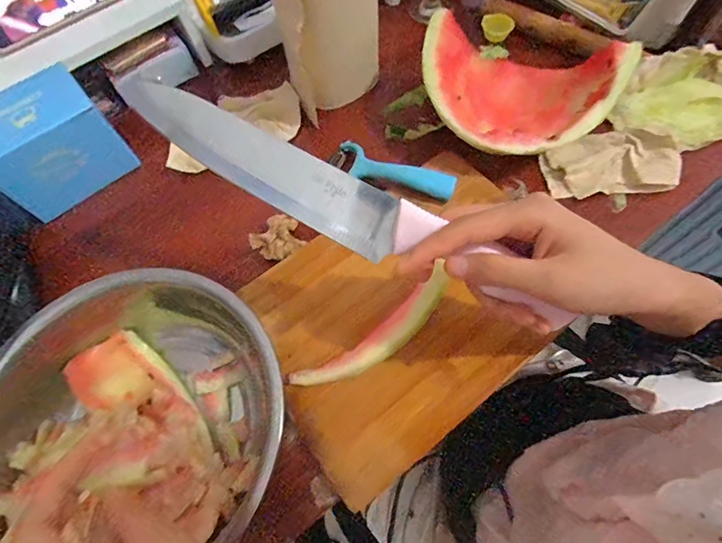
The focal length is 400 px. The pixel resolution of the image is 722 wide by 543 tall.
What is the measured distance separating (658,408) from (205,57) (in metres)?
0.687

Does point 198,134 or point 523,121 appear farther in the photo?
point 523,121

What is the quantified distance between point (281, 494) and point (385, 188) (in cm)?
28.5

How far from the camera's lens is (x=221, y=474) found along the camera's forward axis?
290mm

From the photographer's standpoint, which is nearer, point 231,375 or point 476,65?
point 231,375

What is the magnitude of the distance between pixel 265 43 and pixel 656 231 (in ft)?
2.566

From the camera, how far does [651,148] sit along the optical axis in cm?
40.2

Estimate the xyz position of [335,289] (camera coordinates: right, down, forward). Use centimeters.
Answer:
(-2.2, 1.6, 35.7)

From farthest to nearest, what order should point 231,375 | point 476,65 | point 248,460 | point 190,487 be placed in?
point 476,65 > point 231,375 > point 248,460 > point 190,487

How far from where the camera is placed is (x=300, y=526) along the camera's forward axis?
28.2cm

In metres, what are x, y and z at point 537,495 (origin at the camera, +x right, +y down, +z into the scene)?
(0.152, 0.194, 0.350)

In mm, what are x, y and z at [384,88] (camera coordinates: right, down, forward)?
(29, -221, 489)

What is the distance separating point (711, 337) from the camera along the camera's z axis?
266mm

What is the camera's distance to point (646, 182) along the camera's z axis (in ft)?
1.316

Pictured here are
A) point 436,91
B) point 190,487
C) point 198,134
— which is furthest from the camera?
point 436,91

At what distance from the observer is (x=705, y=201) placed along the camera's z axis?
70.1 cm

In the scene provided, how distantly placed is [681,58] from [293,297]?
1.570 feet

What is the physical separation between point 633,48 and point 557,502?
0.403 meters

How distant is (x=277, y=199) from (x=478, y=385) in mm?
206

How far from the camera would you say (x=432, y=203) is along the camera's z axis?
395 mm

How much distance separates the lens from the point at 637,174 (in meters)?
0.406

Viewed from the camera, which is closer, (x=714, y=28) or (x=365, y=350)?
(x=365, y=350)

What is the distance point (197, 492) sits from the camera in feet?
0.900
